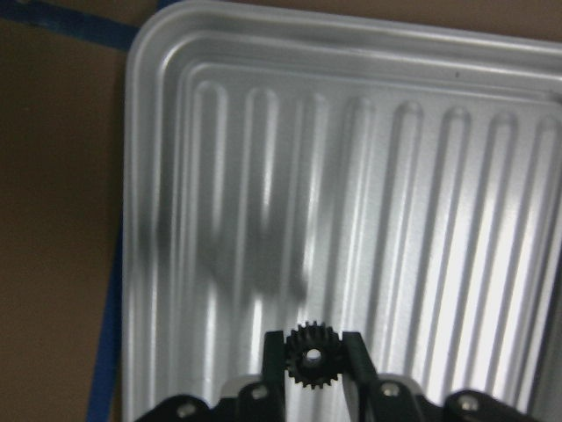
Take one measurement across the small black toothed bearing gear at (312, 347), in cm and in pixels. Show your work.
Actual size ≈ 2.1 cm
Edge pixels: (311, 324), (316, 385)
Apparent size = √((316 − 311)² + (385 − 324)²) = 61 px
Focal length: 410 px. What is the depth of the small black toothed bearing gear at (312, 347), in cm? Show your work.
Distance = focal length × actual size / apparent size = 410 × 2.1 / 61 = 14.1 cm
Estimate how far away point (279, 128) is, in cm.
16.6
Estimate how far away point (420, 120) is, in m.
0.168
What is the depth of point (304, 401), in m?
0.188
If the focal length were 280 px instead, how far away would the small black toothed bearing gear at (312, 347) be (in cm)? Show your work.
Distance = focal length × actual size / apparent size = 280 × 2.1 / 61 = 9.6 cm
